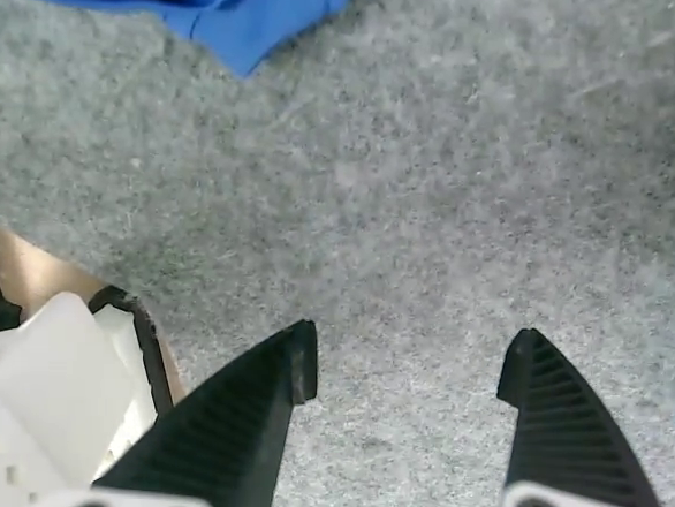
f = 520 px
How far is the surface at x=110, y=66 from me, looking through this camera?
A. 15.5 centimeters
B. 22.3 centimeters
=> A
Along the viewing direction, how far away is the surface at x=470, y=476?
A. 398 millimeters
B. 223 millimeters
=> B
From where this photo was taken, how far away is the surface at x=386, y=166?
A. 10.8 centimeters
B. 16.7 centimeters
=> B
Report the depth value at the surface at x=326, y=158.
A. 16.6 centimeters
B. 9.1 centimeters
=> A
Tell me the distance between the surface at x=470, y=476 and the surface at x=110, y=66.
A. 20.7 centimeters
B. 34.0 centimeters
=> A
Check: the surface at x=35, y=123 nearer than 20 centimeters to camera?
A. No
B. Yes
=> B
